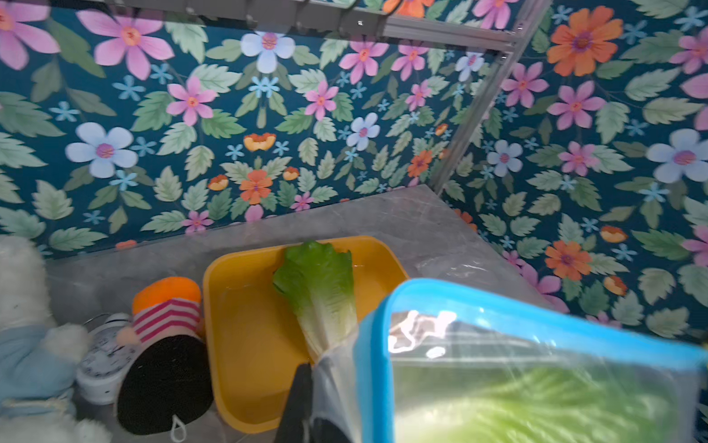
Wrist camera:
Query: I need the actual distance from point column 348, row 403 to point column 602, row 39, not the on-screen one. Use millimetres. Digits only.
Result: 798
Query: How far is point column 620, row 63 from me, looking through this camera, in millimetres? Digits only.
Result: 612
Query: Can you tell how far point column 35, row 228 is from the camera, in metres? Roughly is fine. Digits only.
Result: 0.42
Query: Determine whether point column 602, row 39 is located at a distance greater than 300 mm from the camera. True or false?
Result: True
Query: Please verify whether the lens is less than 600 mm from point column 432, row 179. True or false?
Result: False
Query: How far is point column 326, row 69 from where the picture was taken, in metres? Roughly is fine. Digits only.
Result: 0.53
